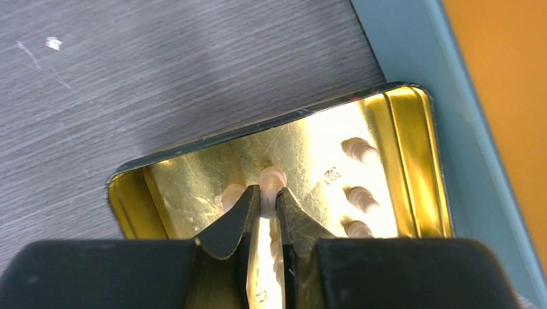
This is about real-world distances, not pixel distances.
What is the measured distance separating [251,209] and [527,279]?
5.87 inches

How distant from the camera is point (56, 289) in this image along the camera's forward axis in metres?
0.030

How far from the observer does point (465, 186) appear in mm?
160

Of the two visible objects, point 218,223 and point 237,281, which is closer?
point 237,281

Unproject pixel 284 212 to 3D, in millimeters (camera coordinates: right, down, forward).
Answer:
(4, 21, 104)

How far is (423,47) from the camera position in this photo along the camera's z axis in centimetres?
13.3

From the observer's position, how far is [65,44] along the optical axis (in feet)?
0.590

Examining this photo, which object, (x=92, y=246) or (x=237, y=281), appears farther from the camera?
(x=237, y=281)

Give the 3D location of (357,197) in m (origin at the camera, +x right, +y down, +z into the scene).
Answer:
(0.056, 0.029, 0.194)

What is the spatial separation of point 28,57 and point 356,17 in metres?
0.207

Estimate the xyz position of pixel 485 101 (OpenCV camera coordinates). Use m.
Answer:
(0.085, -0.021, 0.116)

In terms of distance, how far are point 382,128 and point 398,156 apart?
0.023 m

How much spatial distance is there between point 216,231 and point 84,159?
0.503 ft

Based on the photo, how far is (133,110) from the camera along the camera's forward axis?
18.9 centimetres

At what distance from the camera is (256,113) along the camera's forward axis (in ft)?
0.635

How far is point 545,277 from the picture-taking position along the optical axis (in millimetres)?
136

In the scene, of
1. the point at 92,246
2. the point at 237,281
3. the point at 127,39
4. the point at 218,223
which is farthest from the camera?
the point at 127,39

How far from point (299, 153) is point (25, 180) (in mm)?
184

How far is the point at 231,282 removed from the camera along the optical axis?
57 mm

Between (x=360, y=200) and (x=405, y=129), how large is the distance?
5.4cm

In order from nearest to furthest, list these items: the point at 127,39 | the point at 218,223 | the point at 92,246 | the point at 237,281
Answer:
the point at 92,246 < the point at 237,281 < the point at 218,223 < the point at 127,39

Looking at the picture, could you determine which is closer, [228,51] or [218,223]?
[218,223]

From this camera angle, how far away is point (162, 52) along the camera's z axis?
0.184 meters
